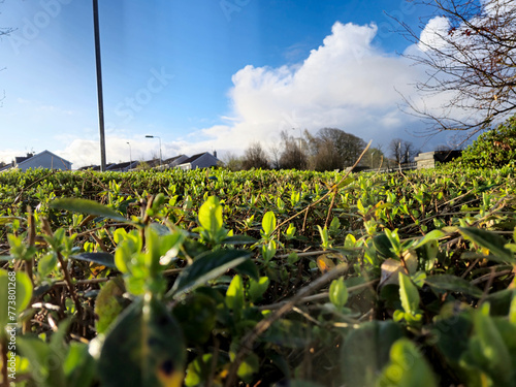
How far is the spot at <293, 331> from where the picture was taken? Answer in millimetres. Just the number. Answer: 209
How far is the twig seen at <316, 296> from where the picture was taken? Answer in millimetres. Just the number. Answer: 214
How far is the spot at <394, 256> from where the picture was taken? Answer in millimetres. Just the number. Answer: 230
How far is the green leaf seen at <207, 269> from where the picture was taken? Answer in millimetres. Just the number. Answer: 203
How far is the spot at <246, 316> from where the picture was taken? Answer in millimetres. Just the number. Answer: 209
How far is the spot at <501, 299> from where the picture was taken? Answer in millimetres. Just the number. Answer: 205
